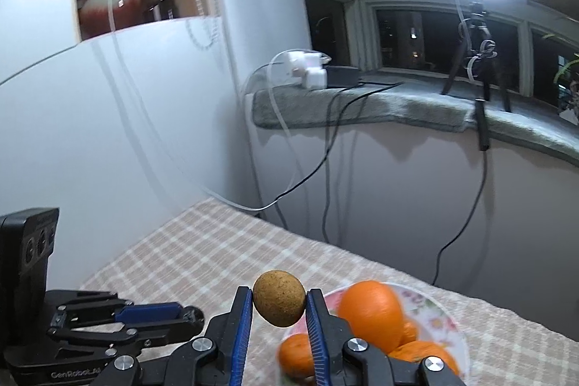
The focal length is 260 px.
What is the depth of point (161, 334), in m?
0.160
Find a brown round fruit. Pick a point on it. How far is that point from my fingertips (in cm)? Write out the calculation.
Where the fingertips would meet: pixel (278, 301), depth ~ 12.9 cm
Brown round fruit: pixel (278, 297), depth ~ 11.2 cm
Ahead = object depth - fingertip depth = 11.2 - 12.9 = -1.7 cm
Right of the fingertips ~ 0.0 cm
Down from the fingertips ~ -0.6 cm
Total distance = sqrt(ahead**2 + right**2 + down**2) = sqrt((-1.7)**2 + 0.0**2 + (-0.6)**2) = 1.8 cm
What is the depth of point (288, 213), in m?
0.645
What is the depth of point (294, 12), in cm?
53.8
